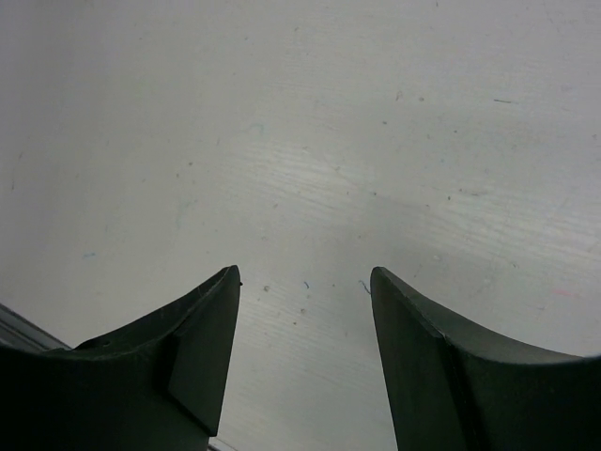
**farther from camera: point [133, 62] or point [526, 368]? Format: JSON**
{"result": "point [133, 62]"}

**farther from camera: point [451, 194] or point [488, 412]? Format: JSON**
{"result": "point [451, 194]"}

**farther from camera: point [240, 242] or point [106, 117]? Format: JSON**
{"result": "point [106, 117]"}

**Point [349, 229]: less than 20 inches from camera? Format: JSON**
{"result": true}

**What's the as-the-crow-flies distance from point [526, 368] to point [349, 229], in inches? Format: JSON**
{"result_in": 8}

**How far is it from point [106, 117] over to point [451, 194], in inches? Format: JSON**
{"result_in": 12}

